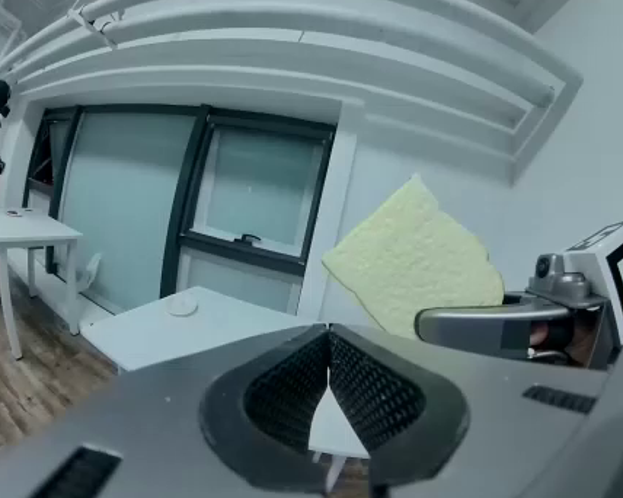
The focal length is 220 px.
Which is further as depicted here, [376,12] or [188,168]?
[188,168]

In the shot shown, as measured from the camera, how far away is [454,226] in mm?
151

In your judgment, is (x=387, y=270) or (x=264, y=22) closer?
(x=387, y=270)

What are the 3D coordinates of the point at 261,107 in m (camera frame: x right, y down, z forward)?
(-0.312, -0.834, 1.125)

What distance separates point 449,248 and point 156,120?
78.09 inches

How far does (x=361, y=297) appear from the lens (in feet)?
0.55

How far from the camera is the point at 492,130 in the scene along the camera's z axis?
0.88 m

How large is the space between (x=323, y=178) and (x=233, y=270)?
31.90 inches

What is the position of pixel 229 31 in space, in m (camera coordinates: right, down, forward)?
(-0.450, -1.094, 0.767)

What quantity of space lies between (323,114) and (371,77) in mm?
328

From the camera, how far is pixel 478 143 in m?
0.90

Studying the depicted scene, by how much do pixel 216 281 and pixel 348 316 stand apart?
0.90m

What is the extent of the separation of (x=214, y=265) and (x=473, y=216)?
1.55 meters

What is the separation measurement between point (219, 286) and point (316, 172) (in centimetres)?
97.0

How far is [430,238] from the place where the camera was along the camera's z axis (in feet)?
0.51

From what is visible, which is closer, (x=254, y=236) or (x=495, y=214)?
(x=495, y=214)

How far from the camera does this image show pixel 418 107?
90.3 cm

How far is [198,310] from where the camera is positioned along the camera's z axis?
80.4 cm

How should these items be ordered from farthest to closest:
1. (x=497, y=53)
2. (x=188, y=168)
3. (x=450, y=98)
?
(x=188, y=168)
(x=450, y=98)
(x=497, y=53)

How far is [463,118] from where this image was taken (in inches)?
34.89

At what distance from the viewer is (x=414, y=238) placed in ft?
0.52

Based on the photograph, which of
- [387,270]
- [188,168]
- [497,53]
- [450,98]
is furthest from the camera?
[188,168]

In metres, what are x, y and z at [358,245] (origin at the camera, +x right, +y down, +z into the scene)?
(0.037, -0.002, 0.172)
